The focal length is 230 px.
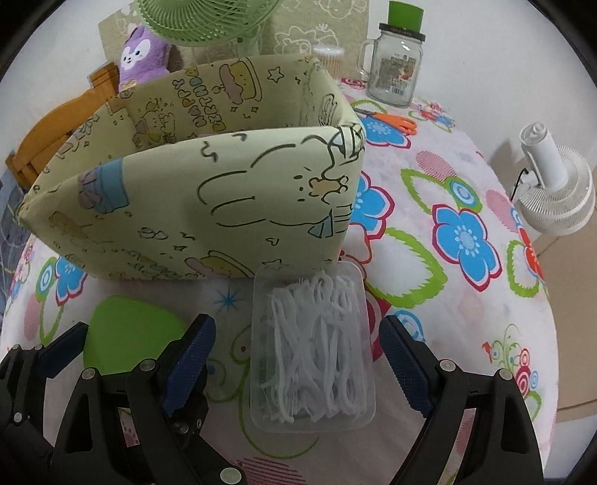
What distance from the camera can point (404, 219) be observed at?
0.166 metres

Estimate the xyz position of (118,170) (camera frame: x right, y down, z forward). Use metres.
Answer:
(-0.060, -0.029, 0.056)

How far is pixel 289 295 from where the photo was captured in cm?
12.4

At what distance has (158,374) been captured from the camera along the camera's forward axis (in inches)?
2.48

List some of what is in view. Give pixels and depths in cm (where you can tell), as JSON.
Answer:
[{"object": "green lid", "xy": [406, 16]}, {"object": "green box", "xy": [130, 331], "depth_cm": 10.6}, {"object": "white fan", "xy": [552, 186]}, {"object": "cotton-swab tub", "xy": [328, 56]}, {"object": "bin", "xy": [209, 201], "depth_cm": 7.3}]

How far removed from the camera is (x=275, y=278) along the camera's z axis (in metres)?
0.134

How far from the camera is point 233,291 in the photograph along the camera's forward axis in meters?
0.138

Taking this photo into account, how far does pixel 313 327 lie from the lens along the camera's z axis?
0.114 m

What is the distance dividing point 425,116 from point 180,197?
38.6cm

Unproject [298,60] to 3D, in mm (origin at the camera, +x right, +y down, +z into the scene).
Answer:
(1, -158, 136)

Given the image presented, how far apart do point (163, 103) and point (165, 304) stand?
6.96 inches

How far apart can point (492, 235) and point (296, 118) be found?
0.216 meters

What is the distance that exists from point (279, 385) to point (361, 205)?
0.458 feet

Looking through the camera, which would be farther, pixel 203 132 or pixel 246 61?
pixel 203 132

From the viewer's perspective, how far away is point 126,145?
157 mm

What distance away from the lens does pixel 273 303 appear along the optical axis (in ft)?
0.408

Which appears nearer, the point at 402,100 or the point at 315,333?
the point at 315,333

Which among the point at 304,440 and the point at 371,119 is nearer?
the point at 304,440
